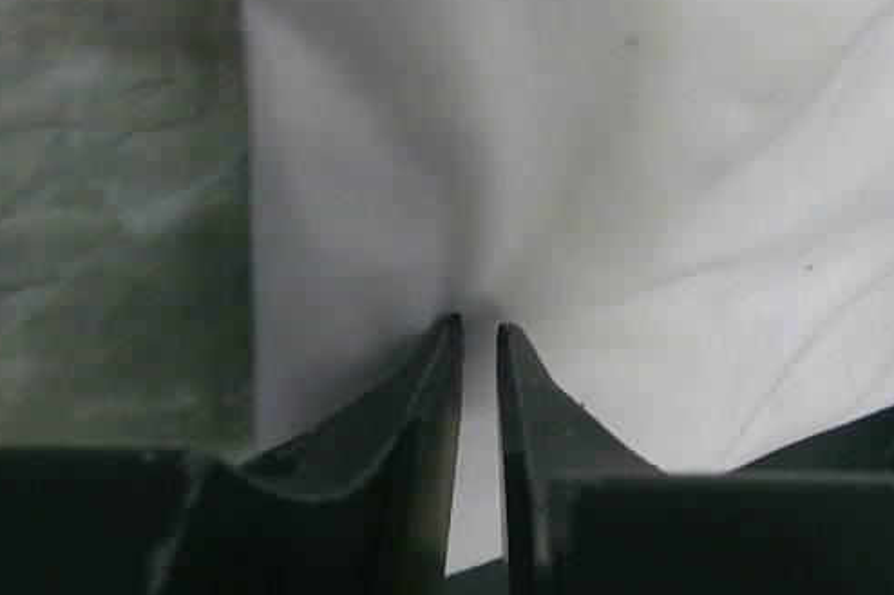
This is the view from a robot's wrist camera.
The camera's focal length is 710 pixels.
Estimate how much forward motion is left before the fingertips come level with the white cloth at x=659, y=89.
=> 3.4 cm
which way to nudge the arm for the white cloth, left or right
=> Right
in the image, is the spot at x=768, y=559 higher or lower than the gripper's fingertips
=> Lower
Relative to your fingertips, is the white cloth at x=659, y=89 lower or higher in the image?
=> Higher
